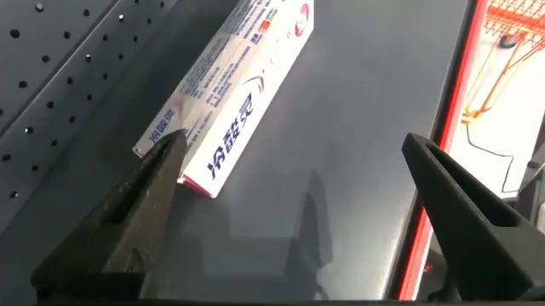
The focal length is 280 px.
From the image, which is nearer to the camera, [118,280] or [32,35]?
[118,280]

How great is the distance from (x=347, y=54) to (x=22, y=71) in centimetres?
26.0

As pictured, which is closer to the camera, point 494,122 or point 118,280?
point 118,280

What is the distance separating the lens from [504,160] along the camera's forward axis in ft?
3.630

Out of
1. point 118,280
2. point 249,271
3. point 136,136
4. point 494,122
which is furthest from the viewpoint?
point 494,122

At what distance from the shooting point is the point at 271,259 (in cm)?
19.1

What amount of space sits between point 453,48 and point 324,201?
0.194m

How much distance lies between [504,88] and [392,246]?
1.425 metres

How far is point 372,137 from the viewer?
22.4cm

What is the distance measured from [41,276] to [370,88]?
0.805 feet

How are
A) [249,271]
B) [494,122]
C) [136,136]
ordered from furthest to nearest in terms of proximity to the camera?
[494,122] > [136,136] > [249,271]

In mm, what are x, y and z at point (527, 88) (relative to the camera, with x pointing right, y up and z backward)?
(1134, 304, -1212)

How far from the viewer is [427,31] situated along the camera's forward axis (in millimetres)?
266

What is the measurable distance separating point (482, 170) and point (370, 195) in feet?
3.833

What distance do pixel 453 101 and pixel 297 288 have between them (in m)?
0.206

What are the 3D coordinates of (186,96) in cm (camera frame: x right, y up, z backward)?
(-5.5, 3.9, -17.9)

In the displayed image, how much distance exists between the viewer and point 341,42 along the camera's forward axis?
0.269m

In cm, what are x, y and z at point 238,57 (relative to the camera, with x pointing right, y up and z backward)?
(-2.2, 6.8, -18.9)

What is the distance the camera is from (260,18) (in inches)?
7.90

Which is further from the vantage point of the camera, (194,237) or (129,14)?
(129,14)

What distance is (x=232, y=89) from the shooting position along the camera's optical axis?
0.179 metres

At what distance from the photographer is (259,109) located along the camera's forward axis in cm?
22.4

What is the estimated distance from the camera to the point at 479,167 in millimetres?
1090
